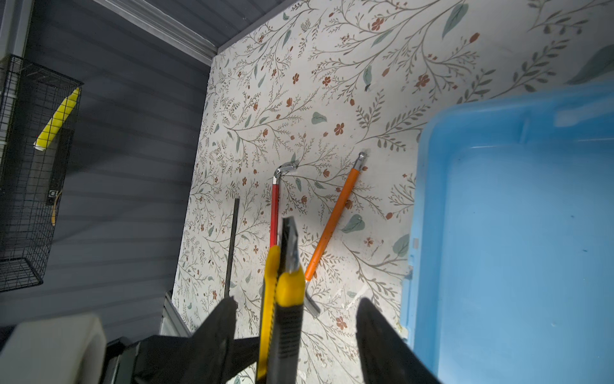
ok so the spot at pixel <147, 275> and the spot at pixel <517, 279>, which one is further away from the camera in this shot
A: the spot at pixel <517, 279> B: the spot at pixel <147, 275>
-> B: the spot at pixel <147, 275>
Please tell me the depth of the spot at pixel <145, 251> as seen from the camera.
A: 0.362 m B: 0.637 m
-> B: 0.637 m
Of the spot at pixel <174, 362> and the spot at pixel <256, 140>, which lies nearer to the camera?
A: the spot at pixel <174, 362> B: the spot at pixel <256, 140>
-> A: the spot at pixel <174, 362>
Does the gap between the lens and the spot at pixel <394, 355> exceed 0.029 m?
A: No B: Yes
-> B: Yes
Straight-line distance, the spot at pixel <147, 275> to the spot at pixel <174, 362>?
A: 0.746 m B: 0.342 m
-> A: 0.746 m
